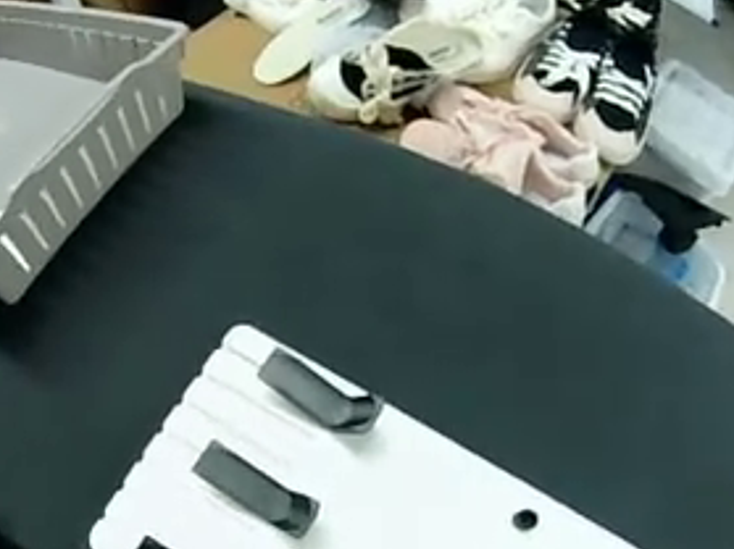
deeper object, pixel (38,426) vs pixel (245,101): pixel (245,101)
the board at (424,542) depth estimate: 26.5cm
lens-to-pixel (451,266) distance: 36.2cm
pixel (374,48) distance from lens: 69.8cm
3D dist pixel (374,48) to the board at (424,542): 61.8cm
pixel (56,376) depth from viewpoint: 30.8cm
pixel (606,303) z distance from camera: 35.6cm
